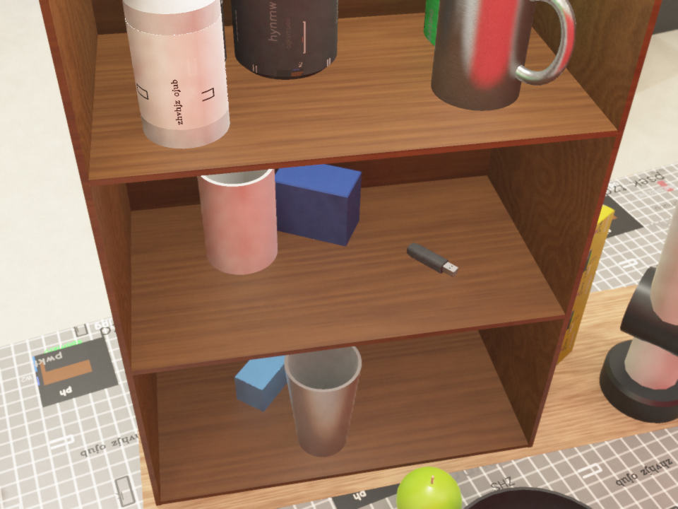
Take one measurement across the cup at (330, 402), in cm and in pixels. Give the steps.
True span ~ 6.0 cm
Opposite edges: (292, 407), (354, 399)
Apparent span = sqrt((354 - 292)**2 + (407 - 399)**2) = 63 px
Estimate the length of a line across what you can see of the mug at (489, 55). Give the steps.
True span ~ 9.9 cm
Opposite edges: (433, 55), (571, 55)
Apparent span = 571 - 433 = 138 px
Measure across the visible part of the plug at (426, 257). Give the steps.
True span ~ 5.2 cm
Opposite edges: (408, 247), (456, 273)
Apparent span = sqrt((456 - 408)**2 + (273 - 247)**2) = 55 px
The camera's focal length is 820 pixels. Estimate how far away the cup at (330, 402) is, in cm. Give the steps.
Distance = focal length * true span / apparent span = 820 * 6.0 / 63 = 78.1 cm
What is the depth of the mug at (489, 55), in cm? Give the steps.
Distance = focal length * true span / apparent span = 820 * 9.9 / 138 = 58.8 cm
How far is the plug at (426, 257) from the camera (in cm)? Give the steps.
Distance = focal length * true span / apparent span = 820 * 5.2 / 55 = 77.5 cm
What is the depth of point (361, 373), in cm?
89.8
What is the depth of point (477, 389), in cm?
88.4
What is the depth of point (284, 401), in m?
0.867
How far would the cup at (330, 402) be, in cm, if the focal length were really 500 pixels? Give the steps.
Distance = focal length * true span / apparent span = 500 * 6.0 / 63 = 47.6 cm
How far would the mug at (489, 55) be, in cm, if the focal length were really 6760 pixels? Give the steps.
Distance = focal length * true span / apparent span = 6760 * 9.9 / 138 = 485.0 cm
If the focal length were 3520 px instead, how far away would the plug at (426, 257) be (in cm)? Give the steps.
Distance = focal length * true span / apparent span = 3520 * 5.2 / 55 = 332.8 cm
